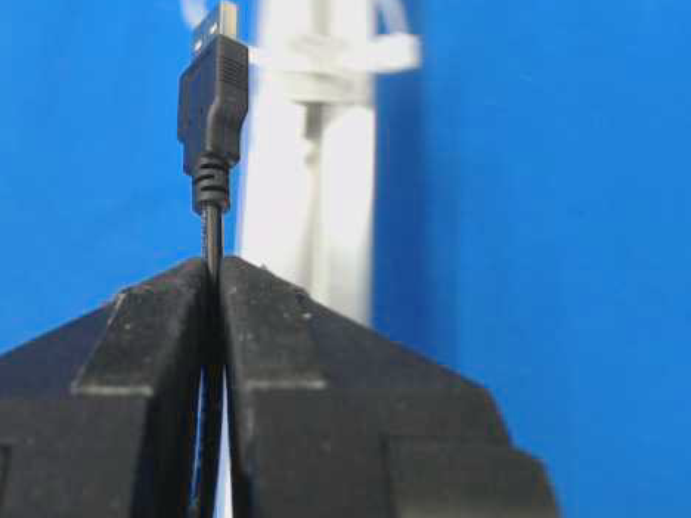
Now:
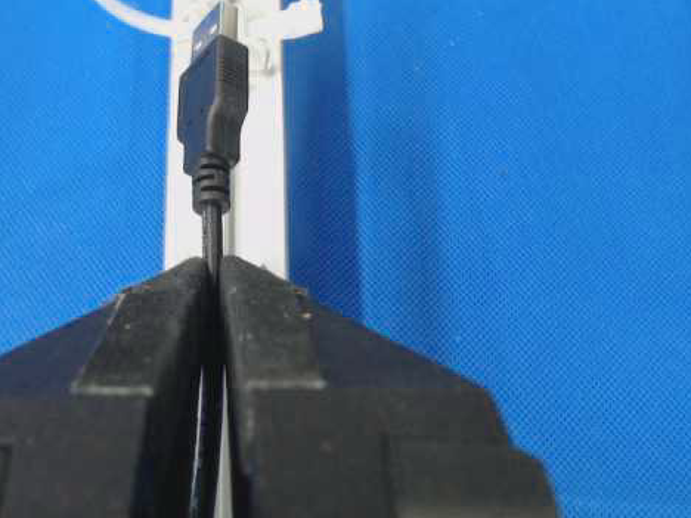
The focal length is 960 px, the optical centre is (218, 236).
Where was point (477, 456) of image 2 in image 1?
on the gripper
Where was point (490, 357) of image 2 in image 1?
[559, 393]
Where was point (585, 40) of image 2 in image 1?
[660, 79]
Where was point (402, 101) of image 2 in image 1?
[476, 133]
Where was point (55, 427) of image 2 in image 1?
on the gripper
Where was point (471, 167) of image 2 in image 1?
[544, 202]
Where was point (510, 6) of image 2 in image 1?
[585, 42]
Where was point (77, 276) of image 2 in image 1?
hidden
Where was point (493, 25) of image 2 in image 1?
[569, 60]
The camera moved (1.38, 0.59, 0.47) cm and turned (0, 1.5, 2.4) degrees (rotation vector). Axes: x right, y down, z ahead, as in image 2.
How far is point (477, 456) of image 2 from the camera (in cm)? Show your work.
In image 1: it moves with the camera, so can't triangulate
Depth ≈ 8.1 cm
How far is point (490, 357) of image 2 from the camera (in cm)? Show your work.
In image 1: (559, 393)
Lens distortion: small
Corrected for the turn = (559, 393) rotated by (0, -1.5, -2.4) degrees = (537, 378)
Disparity in x = 537 − 490 = 47 px
Pixels from centre = 537 − 218 = 319 px
Depth = (focal length × move right − pixels from centre × move ahead) ÷ disparity = (960 × 1.38 − 319 × 0.47) ÷ 47 = (1324.8 − 149.93) ÷ 47 = 1174.87 ÷ 47 = 25.0 cm
